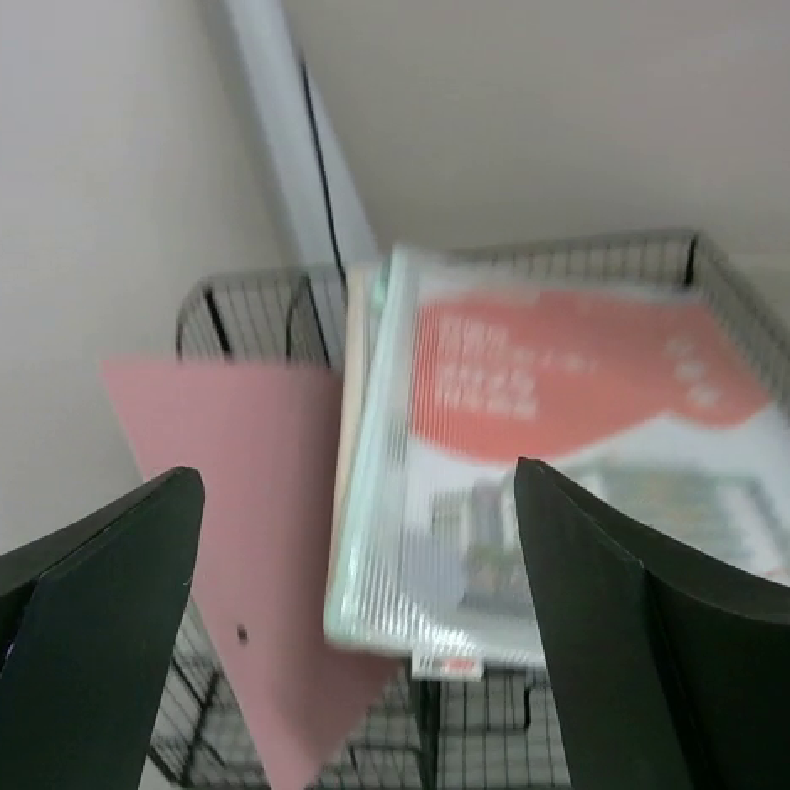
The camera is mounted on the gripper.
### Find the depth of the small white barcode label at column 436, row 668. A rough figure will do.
about 24 cm

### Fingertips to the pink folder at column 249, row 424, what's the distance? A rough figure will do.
about 25 cm

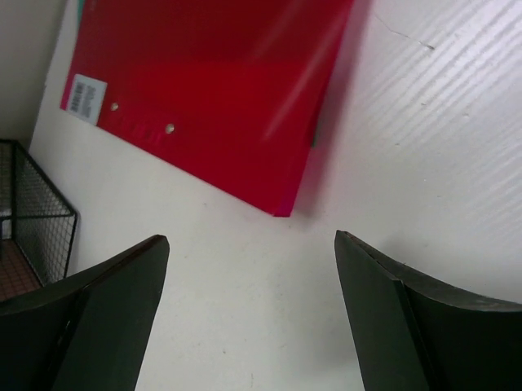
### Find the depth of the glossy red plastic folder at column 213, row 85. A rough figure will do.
about 22 cm

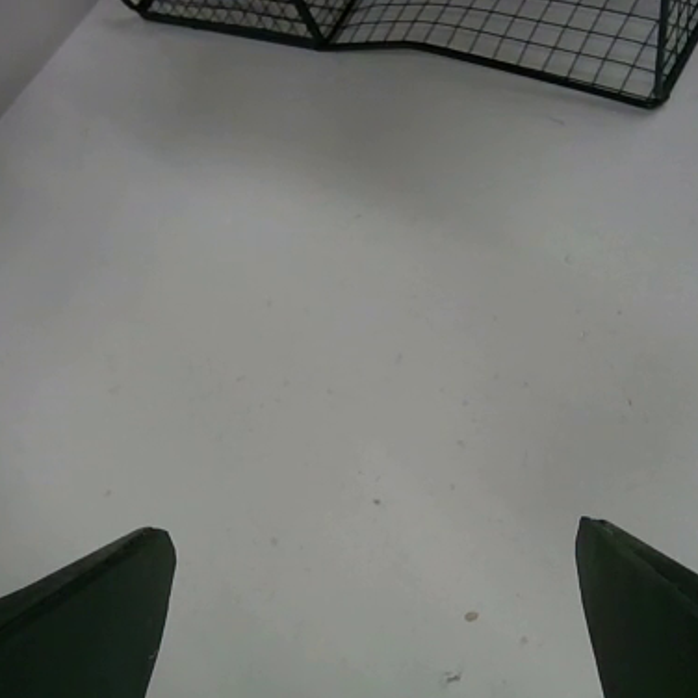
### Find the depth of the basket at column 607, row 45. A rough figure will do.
about 38 cm

